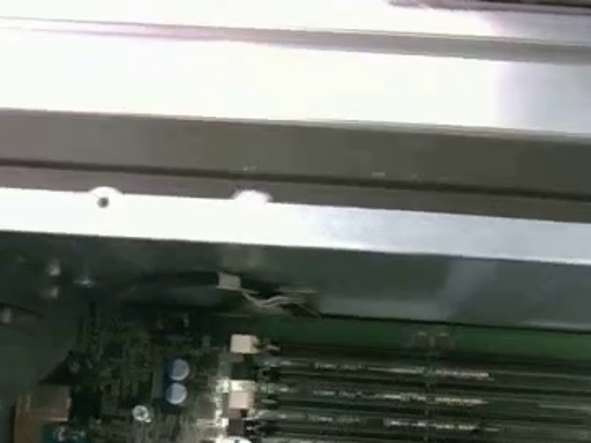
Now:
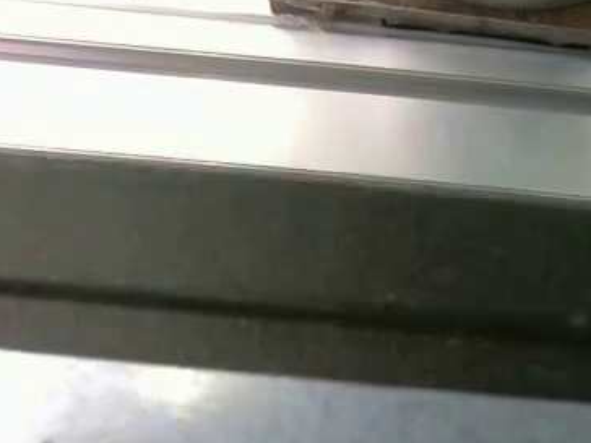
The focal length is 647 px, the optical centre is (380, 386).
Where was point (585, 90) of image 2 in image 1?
out of view
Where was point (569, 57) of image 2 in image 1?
out of view
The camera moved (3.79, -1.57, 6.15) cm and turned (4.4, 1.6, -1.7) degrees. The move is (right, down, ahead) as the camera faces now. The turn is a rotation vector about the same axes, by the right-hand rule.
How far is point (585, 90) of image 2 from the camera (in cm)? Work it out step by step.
In image 1: out of view, so can't triangulate
Depth by eye ~ 22.4 cm
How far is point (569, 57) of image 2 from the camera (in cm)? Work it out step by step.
In image 1: out of view, so can't triangulate
Depth by eye ~ 22.5 cm
